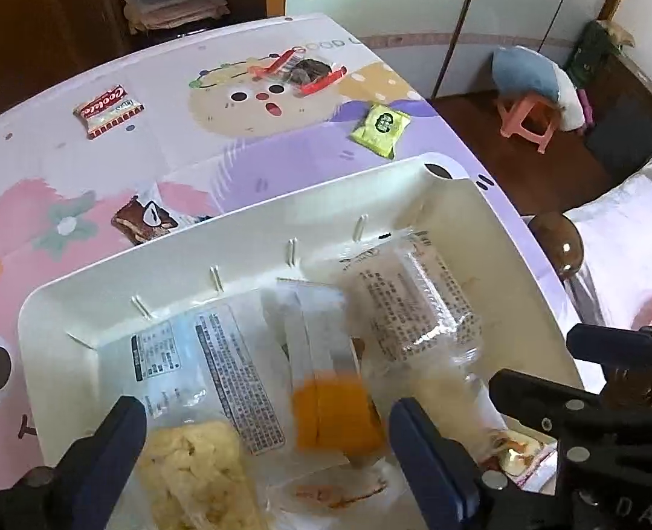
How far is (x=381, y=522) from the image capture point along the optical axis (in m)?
0.218

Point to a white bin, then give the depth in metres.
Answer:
[54, 318], 0.192 metres

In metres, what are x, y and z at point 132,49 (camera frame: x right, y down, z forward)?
(-0.722, -0.897, 1.164)

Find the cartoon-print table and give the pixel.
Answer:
(35,167)

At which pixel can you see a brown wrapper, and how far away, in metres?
(144,218), 0.286 metres

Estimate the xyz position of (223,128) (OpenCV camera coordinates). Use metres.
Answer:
(-0.103, -0.146, 0.364)

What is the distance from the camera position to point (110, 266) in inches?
7.61

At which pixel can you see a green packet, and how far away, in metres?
(379,128), 0.367 metres

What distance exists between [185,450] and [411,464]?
0.114 metres

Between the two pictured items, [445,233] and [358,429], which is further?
[445,233]

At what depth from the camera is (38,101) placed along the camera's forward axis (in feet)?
1.224

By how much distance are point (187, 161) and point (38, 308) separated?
0.689 feet

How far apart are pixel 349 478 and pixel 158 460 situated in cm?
12.3

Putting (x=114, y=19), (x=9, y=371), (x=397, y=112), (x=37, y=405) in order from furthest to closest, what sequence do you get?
1. (x=114, y=19)
2. (x=397, y=112)
3. (x=9, y=371)
4. (x=37, y=405)

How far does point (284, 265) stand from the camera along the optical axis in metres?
0.292

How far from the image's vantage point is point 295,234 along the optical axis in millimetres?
265

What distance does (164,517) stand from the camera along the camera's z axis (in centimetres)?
13.2

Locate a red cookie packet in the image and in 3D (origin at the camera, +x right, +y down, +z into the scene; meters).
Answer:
[108,110], at (-0.238, -0.186, 0.347)

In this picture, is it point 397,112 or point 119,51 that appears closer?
point 397,112

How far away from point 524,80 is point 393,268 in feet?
4.894

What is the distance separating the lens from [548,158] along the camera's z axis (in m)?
1.522

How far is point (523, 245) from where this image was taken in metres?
0.350
